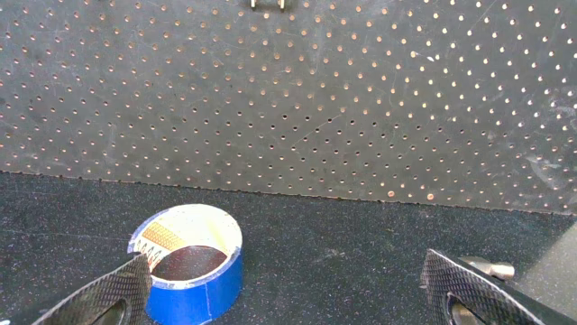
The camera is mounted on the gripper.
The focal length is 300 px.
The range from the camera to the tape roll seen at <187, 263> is 0.278 m.
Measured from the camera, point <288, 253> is 0.296 m away.
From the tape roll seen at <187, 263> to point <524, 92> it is 0.387 m.
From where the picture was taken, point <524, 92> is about 0.312 m away.
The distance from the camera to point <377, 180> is 0.365 m.
